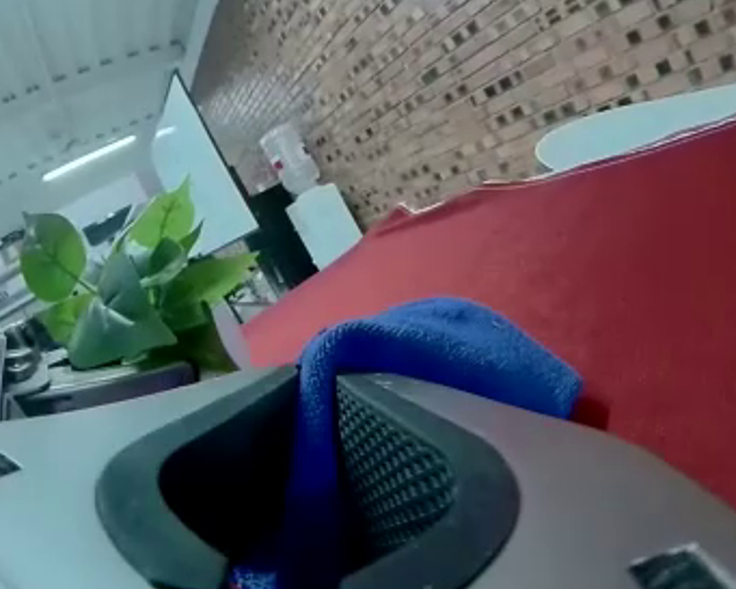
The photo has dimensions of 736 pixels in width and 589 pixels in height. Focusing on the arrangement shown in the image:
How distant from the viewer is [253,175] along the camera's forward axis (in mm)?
3299

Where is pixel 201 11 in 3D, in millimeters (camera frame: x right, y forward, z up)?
(-1554, 2086, 2659)

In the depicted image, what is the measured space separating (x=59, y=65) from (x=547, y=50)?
13.785 ft

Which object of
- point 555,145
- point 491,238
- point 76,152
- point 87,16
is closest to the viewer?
point 491,238

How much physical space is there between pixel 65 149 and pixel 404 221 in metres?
5.810

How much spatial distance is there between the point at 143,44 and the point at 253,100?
1842 mm

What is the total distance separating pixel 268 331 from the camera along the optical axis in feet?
1.463

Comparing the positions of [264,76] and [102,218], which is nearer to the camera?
[264,76]

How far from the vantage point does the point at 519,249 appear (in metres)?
0.317

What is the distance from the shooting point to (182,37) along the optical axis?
2.715 meters

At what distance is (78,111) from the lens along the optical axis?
2768 mm

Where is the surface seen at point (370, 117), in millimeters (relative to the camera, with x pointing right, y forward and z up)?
(38, 1780, 1059)

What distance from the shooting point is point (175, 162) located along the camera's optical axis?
2.001 metres

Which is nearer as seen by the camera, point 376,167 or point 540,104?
point 540,104

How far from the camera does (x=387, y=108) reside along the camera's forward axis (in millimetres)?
1663

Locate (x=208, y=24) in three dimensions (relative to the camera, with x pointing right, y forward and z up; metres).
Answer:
(-1.482, 2.152, 2.517)

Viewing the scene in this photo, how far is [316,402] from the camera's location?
0.109 m

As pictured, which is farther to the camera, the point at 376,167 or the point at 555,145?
the point at 376,167

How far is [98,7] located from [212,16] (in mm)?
1126

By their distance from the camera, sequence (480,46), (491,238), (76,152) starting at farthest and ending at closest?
(76,152) → (480,46) → (491,238)

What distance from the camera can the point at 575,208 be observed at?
1.028 ft

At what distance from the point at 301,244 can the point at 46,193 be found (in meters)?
4.794

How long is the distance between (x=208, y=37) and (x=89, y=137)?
3.082 metres
